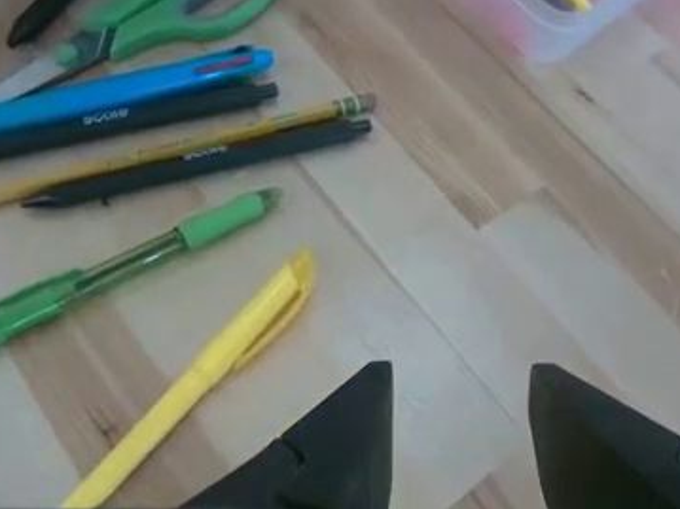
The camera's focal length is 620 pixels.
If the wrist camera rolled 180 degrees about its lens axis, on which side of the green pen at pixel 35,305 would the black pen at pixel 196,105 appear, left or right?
Left
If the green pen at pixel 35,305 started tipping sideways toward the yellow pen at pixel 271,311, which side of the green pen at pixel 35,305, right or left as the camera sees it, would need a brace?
Right
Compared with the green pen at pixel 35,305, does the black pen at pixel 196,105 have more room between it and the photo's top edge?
No
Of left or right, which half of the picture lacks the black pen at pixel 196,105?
Right
